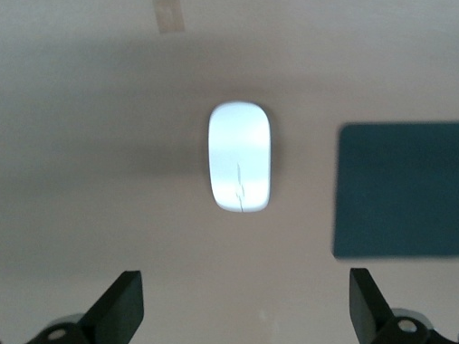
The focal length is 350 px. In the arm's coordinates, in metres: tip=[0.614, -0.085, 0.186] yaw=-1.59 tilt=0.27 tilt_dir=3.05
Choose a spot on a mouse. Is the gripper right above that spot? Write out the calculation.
Mouse: at (241, 157)
Spot straight below the gripper: (262, 140)
Error right in the image ≈ -0.021 m
Error up in the image ≈ -0.017 m
Image right, in the arm's axes = (cos(yaw), sin(yaw)) = (cos(-1.59), sin(-1.59)) = (-0.019, -1.000)
Image up, in the arm's axes = (-sin(yaw), cos(yaw)) = (1.000, -0.019)
Move = error right * image right + error up * image up = -0.021 * (-0.019, -1.000) + (-0.017) * (1.000, -0.019) = (-0.017, 0.021) m
Target = tip + move = (0.614, -0.085) + (-0.017, 0.021) = (0.597, -0.064) m
Distance to move = sqrt((-0.017)^2 + 0.021^2) = 0.027 m
Lined up (within 0.02 m)? 0.027 >= 0.02, so no
